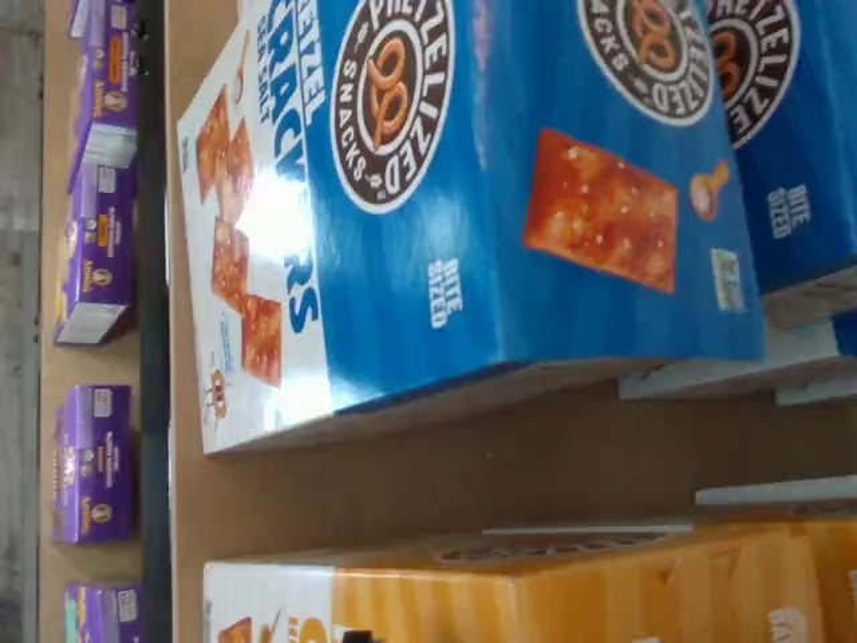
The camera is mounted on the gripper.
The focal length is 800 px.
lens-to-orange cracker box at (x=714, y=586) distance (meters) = 0.146
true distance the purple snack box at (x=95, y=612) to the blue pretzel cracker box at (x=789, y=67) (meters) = 0.705
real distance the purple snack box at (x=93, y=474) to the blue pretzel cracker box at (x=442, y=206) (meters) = 0.648
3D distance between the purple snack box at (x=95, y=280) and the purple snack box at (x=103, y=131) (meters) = 0.161
